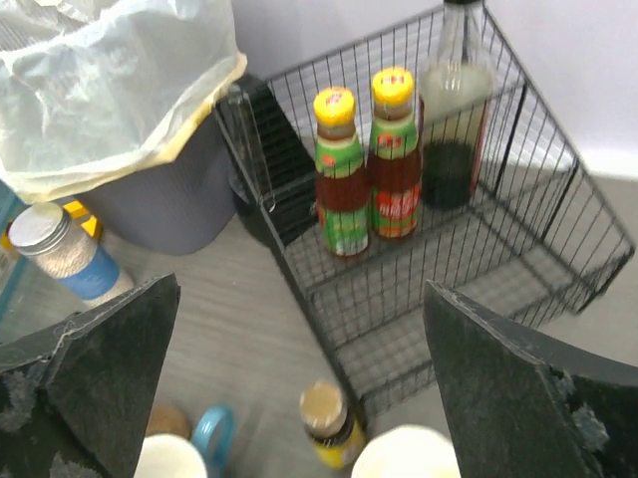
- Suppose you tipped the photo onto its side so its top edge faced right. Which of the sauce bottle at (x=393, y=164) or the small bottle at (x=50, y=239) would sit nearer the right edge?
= the sauce bottle
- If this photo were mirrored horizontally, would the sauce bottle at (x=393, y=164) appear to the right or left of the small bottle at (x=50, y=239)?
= left
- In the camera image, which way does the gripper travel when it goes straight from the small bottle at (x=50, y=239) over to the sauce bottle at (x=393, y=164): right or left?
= right
